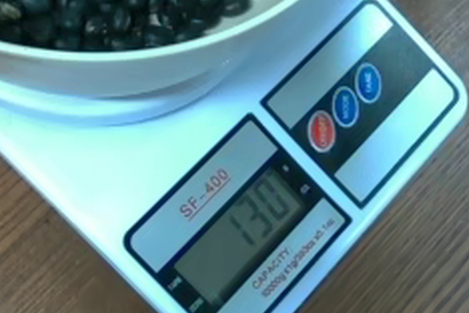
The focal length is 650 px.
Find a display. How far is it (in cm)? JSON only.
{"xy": [261, 215], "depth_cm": 23.7}
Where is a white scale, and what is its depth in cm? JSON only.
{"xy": [227, 191], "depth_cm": 23.6}
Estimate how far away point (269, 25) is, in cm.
16.5
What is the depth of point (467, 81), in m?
0.287
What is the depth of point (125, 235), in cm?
22.5
